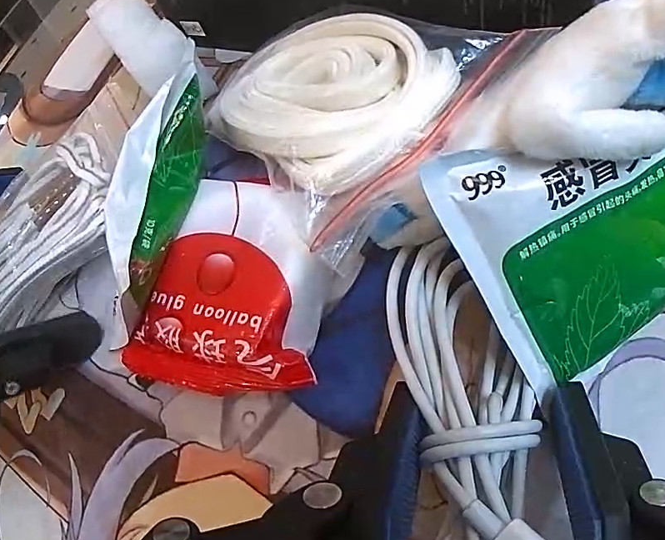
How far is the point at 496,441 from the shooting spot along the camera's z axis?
0.101m

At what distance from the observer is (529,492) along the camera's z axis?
11.0cm

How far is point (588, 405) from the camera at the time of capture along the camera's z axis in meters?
0.093

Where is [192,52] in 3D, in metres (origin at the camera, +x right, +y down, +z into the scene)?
(-0.053, -0.073, 0.163)

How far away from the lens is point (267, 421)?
0.454ft

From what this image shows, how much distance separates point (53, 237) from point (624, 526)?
7.62 inches

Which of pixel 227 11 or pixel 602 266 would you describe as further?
pixel 227 11

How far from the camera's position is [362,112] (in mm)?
127

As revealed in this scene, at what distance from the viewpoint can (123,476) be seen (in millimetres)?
146

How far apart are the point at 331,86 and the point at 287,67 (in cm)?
2.0

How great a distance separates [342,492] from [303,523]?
1.0cm

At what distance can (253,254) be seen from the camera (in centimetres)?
13.3

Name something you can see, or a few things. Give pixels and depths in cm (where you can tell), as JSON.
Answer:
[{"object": "red balloon-glue pack", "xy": [215, 312], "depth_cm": 13.2}, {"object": "green medicine sachet", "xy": [598, 247], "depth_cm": 9.7}, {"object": "plush toy", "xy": [632, 64], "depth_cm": 8.3}, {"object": "bundled white USB cable", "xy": [466, 497]}]

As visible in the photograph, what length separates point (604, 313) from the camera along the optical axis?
0.326ft

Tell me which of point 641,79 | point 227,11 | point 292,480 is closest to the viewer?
point 641,79

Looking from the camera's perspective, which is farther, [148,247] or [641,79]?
[148,247]

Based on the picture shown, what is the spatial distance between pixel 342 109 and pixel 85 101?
16.2 centimetres

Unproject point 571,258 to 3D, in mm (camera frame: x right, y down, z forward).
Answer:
(49, -2, 98)
